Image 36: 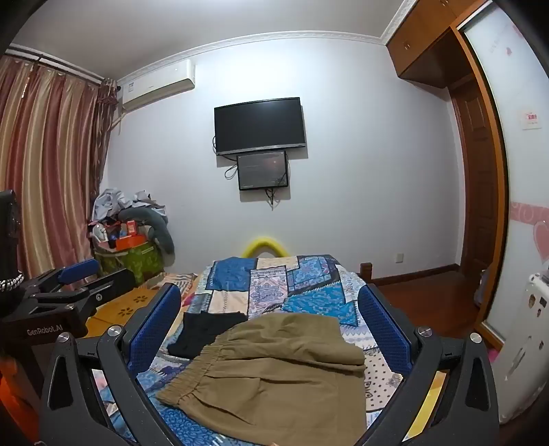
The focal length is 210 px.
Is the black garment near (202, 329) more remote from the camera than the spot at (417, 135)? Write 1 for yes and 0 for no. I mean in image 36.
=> 0
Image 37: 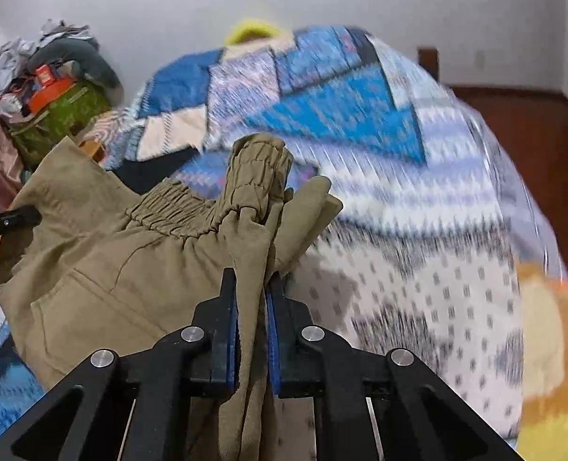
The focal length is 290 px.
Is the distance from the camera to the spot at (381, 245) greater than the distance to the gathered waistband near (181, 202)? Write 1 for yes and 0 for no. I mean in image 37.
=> 1
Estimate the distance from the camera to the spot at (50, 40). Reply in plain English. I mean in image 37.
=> Approximately 1.0 m.
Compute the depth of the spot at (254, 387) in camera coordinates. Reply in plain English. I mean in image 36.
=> It's 0.3 m away.
